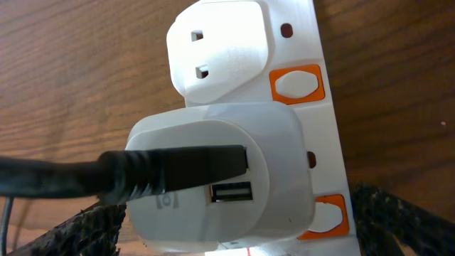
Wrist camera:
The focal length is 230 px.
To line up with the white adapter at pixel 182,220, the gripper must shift left.
